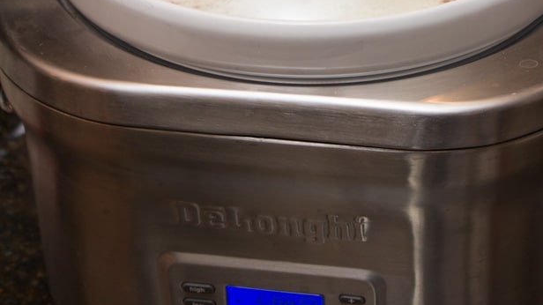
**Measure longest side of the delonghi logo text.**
9.8 centimetres

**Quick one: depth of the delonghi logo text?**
82.7 centimetres

